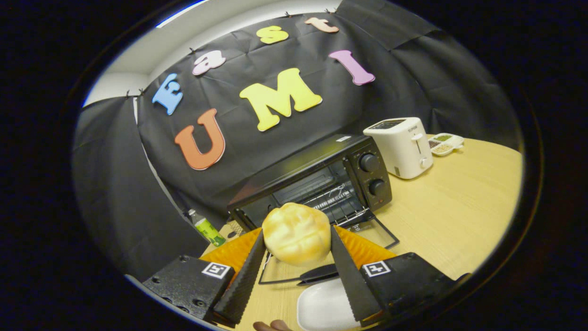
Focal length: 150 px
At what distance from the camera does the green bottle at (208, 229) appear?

Roughly 0.45 meters from the viewpoint.

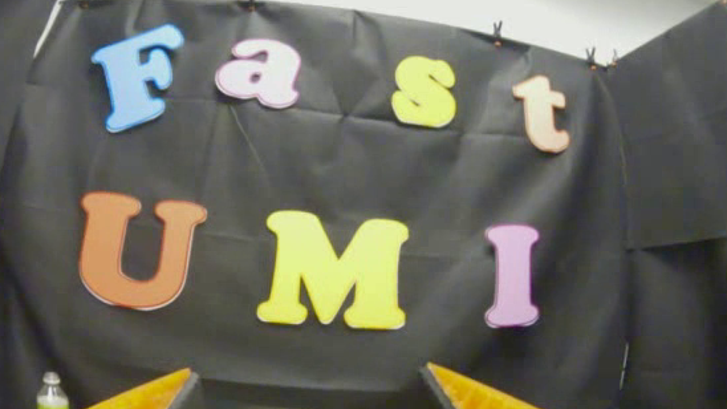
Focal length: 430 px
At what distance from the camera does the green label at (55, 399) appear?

Roughly 0.53 meters from the viewpoint.

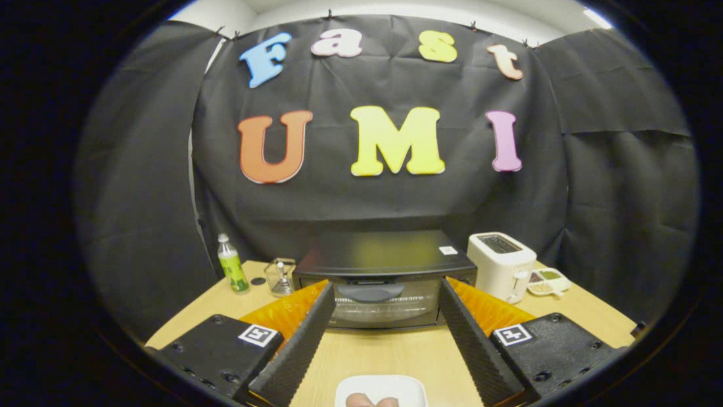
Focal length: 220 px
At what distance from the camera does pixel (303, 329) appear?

Roughly 0.09 meters from the viewpoint.

